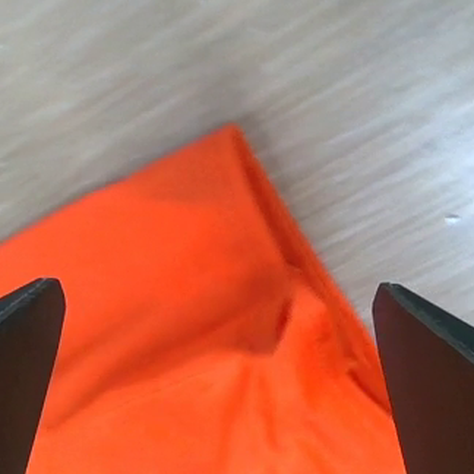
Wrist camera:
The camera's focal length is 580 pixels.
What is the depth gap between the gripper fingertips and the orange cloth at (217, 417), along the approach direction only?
about 29 millimetres
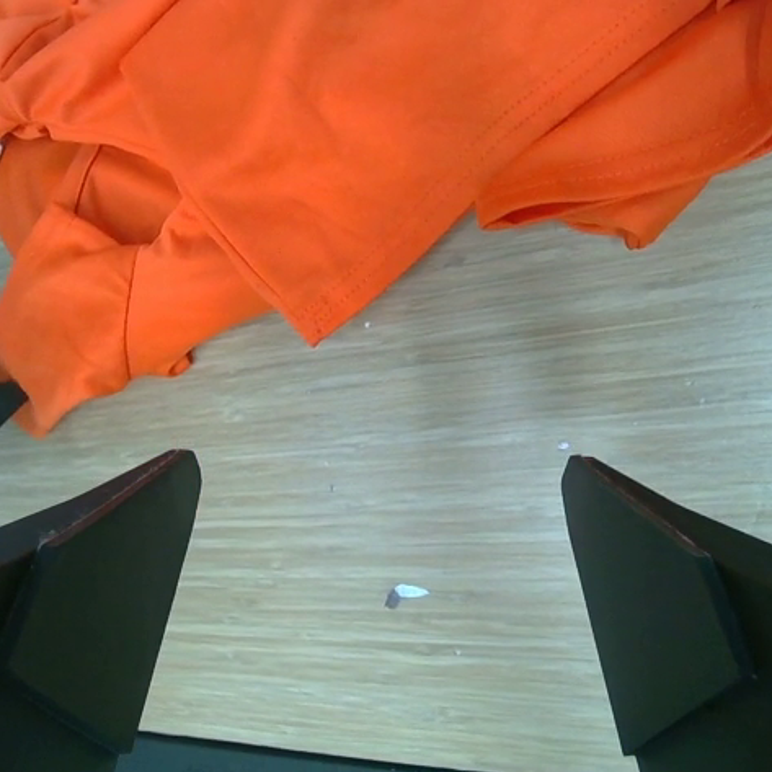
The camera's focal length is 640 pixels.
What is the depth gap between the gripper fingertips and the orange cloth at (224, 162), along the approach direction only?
about 153 millimetres
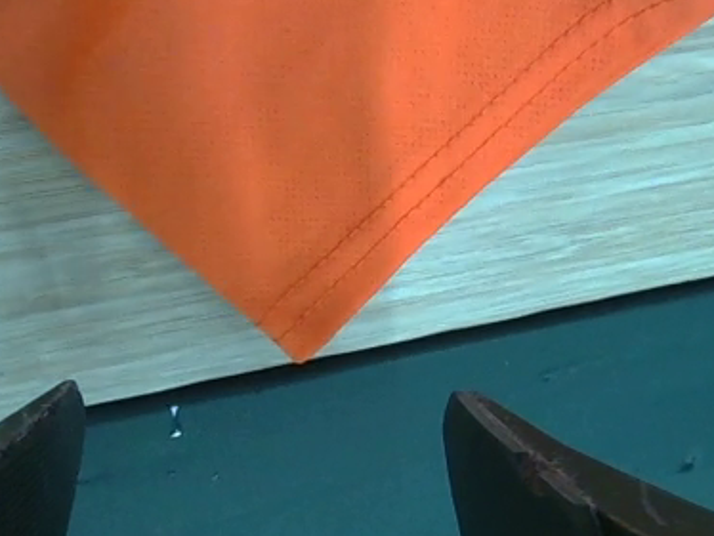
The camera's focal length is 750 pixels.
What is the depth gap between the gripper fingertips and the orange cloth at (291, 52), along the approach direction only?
about 52 millimetres
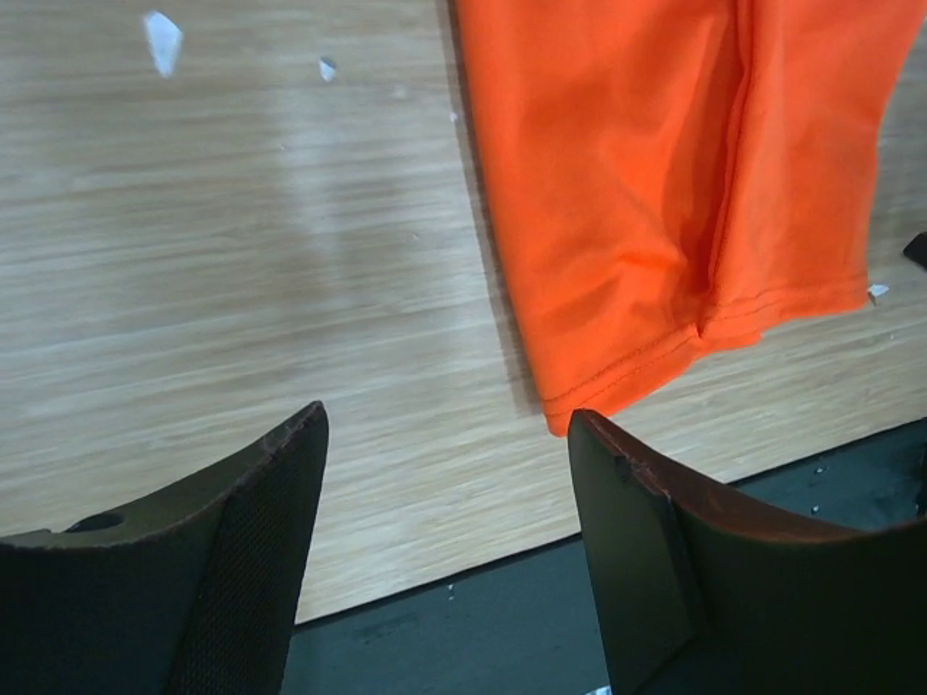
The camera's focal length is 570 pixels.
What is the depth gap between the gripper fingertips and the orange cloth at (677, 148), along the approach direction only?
about 119 millimetres
